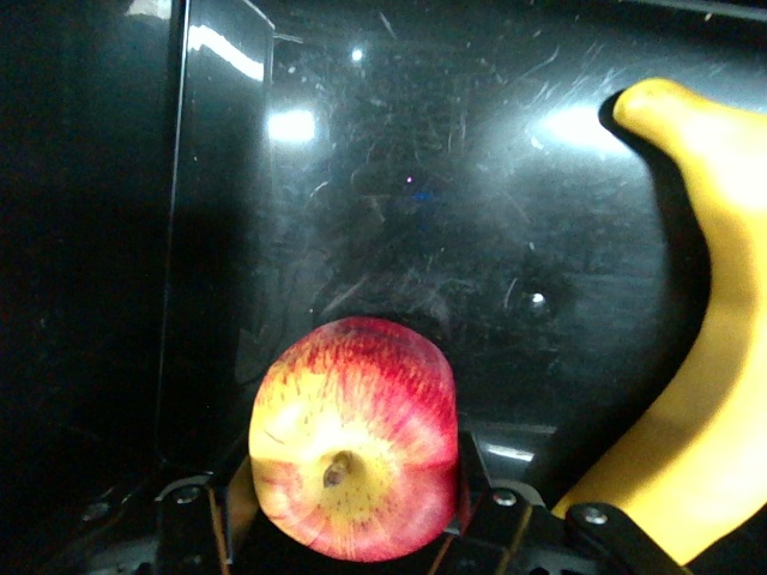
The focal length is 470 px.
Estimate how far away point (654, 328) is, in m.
0.177
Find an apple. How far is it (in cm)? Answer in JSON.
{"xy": [352, 440], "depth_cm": 12.7}
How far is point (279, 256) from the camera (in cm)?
18.9
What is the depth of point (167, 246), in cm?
19.3
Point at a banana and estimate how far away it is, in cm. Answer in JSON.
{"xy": [686, 472], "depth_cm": 15.1}
